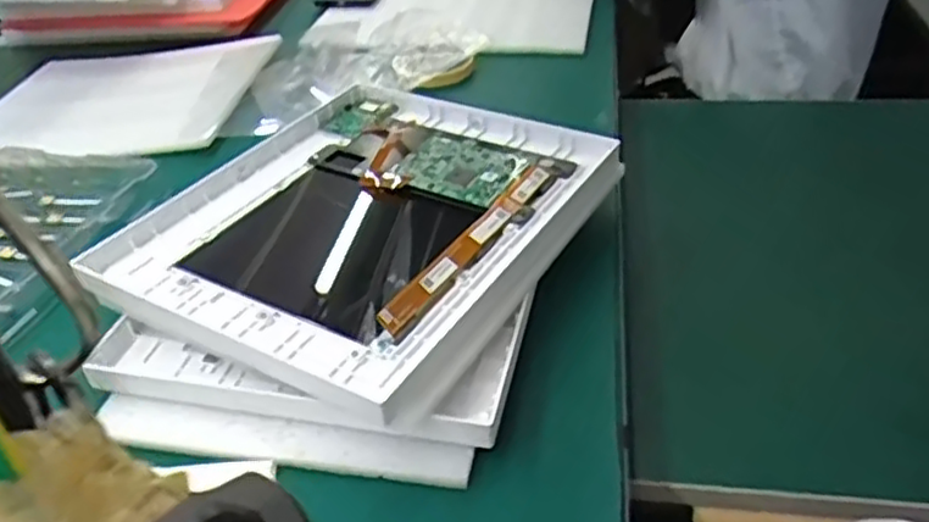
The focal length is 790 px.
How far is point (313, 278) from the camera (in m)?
0.542
